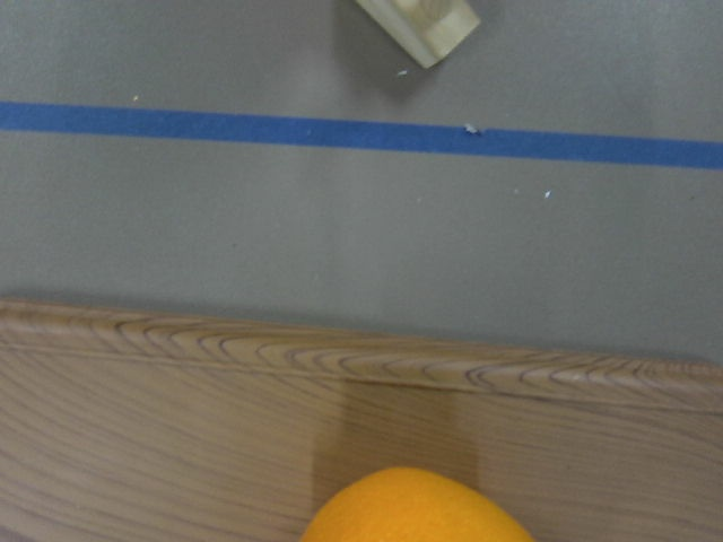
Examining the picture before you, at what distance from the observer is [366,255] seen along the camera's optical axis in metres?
0.188

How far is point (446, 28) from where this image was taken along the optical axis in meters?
0.172

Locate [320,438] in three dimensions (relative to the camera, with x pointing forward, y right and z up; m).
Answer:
(0.171, -0.013, -0.054)

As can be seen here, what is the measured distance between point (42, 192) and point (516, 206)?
0.554 ft

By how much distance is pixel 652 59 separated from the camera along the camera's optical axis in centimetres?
19.3

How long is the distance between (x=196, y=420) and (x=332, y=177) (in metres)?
0.095

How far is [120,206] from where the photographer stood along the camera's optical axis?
0.185 meters

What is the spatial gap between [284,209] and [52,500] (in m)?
0.122

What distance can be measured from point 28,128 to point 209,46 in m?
0.070

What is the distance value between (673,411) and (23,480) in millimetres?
215

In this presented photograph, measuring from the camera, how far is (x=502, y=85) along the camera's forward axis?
0.625ft

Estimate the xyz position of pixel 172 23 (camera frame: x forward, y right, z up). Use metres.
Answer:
(0.187, -0.068, 0.090)

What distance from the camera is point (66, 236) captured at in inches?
7.27

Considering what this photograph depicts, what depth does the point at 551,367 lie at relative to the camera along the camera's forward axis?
0.178 meters

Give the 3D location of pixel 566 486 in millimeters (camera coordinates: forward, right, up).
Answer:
(174, 68, -71)

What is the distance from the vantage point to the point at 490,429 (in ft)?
0.568

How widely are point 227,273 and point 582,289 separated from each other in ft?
0.418

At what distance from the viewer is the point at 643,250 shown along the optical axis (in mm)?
191
